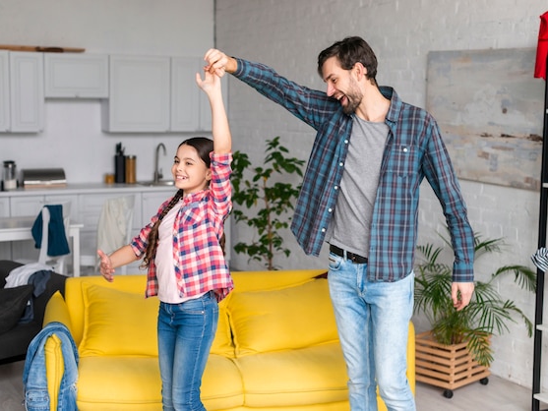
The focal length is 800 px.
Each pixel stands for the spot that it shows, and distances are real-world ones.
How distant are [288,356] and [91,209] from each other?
4125 mm

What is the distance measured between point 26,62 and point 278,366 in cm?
465

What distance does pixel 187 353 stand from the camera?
109 inches

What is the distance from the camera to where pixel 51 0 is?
24.6 feet

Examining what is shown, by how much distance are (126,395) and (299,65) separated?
4.23 metres

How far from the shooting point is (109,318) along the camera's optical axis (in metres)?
3.77

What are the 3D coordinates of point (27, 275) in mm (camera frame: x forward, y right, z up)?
(4636, -1424, -406)

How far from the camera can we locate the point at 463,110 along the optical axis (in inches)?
201

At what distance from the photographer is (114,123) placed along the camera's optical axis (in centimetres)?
771

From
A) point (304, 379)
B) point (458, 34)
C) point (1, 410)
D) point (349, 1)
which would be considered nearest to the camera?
point (304, 379)

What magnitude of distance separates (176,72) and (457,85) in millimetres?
3573

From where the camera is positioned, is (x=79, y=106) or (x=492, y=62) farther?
(x=79, y=106)

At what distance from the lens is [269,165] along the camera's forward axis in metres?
7.57

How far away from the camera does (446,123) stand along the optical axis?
17.2 ft

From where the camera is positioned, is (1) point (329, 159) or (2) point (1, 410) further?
(2) point (1, 410)

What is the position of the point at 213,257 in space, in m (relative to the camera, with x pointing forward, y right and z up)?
(2.80, -0.21, -0.18)

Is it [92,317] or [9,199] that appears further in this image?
[9,199]

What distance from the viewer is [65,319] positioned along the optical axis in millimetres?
3642

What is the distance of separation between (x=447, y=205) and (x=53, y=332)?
1.65 m

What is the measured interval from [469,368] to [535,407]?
1.79 ft

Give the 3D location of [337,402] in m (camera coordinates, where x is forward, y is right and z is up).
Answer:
(3.58, 0.28, -0.88)

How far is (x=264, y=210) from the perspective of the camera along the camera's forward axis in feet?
21.9

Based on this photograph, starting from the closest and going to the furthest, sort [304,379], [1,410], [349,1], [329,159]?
1. [329,159]
2. [304,379]
3. [1,410]
4. [349,1]
